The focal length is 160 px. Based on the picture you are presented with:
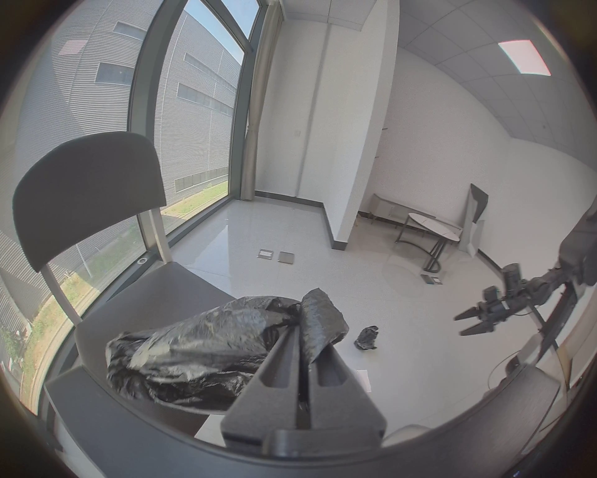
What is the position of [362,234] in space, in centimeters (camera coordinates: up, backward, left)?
(7.1, -199.1, -82.8)

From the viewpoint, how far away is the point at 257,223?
1.707m

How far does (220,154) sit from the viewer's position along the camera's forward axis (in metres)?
1.718

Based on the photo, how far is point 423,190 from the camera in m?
2.246

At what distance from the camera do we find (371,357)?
66.7cm

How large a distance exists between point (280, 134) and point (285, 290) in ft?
7.076

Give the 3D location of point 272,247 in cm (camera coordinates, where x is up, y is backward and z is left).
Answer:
(-6.8, -136.8, 22.0)

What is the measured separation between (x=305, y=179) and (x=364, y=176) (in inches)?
53.47

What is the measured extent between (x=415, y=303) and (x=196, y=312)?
140.3 centimetres

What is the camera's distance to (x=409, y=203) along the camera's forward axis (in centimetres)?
238.1

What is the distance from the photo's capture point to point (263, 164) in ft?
7.566

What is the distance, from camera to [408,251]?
181.7cm

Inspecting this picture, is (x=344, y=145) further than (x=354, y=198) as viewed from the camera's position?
Yes

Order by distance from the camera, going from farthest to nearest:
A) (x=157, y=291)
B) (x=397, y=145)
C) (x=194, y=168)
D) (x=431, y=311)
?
1. (x=397, y=145)
2. (x=194, y=168)
3. (x=431, y=311)
4. (x=157, y=291)

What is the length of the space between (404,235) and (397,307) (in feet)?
5.539

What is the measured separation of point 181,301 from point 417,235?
3.213 metres

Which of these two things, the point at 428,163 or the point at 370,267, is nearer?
the point at 370,267

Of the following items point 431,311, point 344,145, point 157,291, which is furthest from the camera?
point 344,145

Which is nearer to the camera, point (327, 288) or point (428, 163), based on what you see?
point (327, 288)

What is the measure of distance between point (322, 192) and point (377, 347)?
224.7cm

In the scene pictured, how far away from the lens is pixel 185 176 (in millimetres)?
1196

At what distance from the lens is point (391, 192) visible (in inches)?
92.31

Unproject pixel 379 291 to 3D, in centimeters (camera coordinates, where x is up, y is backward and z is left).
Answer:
(-39.0, -111.7, -62.0)
